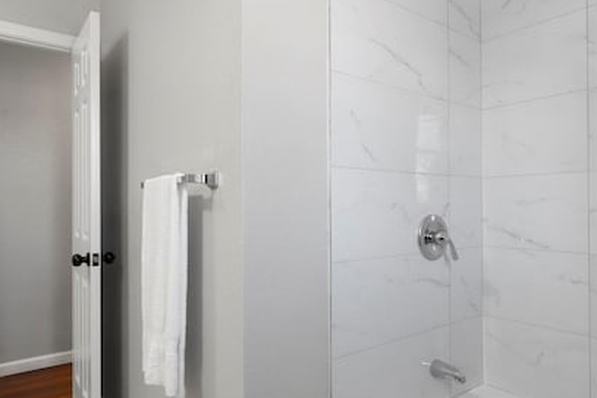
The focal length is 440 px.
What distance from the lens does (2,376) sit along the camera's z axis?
3.42m

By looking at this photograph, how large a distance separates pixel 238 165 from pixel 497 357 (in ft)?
4.42

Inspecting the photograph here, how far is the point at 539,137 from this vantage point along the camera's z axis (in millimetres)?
1579

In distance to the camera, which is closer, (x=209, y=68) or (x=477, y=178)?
(x=209, y=68)

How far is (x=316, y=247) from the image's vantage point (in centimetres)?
132

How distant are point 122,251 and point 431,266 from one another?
1.54 metres

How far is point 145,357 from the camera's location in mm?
1515

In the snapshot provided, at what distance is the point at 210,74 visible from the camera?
55.4 inches

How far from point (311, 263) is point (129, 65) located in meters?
1.49

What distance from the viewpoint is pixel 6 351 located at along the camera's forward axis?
11.3 ft

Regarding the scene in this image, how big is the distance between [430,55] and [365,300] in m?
0.94

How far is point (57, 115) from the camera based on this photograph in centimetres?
361

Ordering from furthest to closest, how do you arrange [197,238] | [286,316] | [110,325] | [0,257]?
[0,257] → [110,325] → [197,238] → [286,316]

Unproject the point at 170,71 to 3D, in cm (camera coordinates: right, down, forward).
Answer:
(-47, -48, 175)

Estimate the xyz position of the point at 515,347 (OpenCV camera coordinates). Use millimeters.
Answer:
(885, 604, 1670)

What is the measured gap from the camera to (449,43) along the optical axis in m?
1.67

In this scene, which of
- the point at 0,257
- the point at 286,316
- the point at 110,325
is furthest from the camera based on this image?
the point at 0,257

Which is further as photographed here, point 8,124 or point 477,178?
point 8,124

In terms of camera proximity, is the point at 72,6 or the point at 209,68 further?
the point at 72,6

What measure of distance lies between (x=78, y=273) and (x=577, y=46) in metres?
2.52

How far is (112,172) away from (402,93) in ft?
5.57

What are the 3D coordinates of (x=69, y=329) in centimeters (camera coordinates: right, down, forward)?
(-172, 100, 366)

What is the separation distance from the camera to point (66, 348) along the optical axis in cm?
365
